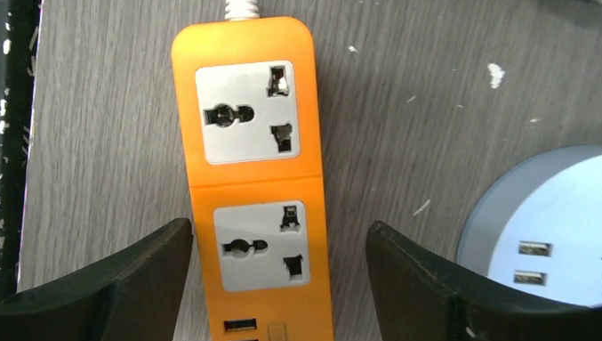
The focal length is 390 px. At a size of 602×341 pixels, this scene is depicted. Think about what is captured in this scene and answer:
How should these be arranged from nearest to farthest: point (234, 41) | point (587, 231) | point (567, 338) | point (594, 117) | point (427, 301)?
point (567, 338) → point (427, 301) → point (234, 41) → point (587, 231) → point (594, 117)

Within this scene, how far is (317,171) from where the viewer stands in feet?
0.455

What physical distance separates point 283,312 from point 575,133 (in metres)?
0.150

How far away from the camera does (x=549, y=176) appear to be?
0.496ft

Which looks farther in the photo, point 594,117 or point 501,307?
point 594,117

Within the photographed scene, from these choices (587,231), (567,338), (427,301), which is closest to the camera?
(567,338)

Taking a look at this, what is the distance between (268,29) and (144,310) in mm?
94

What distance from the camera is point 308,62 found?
0.432 ft

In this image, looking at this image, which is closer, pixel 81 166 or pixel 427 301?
pixel 427 301

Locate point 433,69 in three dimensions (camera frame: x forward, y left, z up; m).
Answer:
(0.166, -0.056, 0.042)

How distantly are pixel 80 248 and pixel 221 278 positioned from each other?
0.075 meters

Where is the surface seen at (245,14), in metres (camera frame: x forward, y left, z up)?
(0.140, 0.020, 0.056)

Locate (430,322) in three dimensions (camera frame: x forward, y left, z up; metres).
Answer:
(0.085, -0.029, -0.034)

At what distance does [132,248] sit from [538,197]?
14.6 centimetres

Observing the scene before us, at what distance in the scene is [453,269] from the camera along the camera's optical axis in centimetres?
9.5

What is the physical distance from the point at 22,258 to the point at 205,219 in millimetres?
99

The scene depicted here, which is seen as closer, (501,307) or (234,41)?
(501,307)

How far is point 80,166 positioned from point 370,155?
12.7 centimetres

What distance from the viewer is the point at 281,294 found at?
146 mm

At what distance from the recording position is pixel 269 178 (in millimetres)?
138

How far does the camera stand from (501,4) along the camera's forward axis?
164 mm

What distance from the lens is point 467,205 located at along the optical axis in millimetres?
178

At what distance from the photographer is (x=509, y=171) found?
0.577 feet
